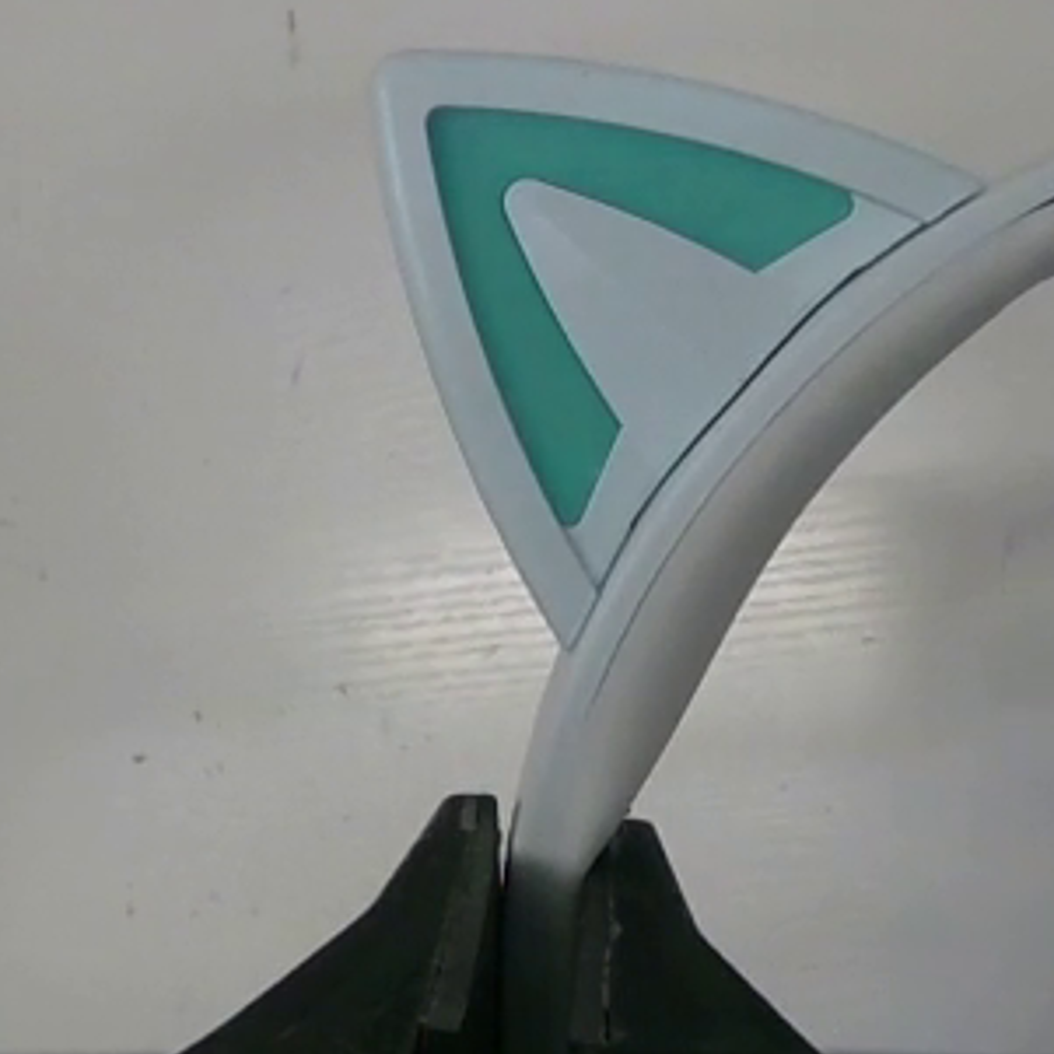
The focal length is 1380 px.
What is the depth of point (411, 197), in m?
0.117
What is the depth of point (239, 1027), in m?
0.086
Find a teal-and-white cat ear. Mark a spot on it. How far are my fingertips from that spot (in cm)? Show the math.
Where the fingertips would meet: pixel (553, 835), depth ≈ 14.9 cm
Teal-and-white cat ear: pixel (614, 232), depth ≈ 11.8 cm
Forward = object depth - fingertip depth = 11.8 - 14.9 = -3.1 cm
Right of the fingertips ≈ 0.6 cm
Down from the fingertips ≈ -5.5 cm
Total distance = √(forward² + right² + down²) = √((-3.1)² + 0.6² + (-5.5)²) = 6.3 cm
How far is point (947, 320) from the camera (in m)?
0.116
